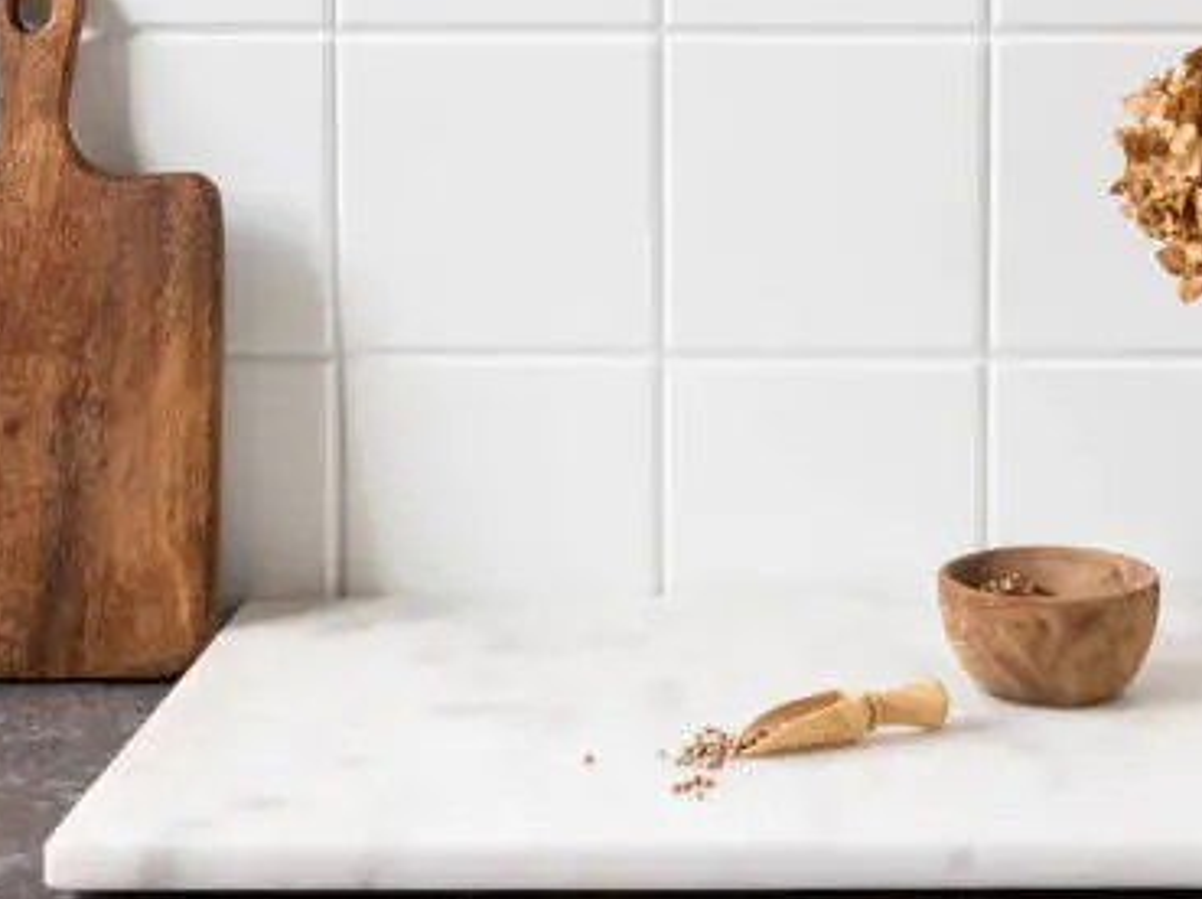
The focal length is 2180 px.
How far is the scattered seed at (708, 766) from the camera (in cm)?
98.6
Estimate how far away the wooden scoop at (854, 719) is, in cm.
100.3
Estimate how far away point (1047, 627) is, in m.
1.031
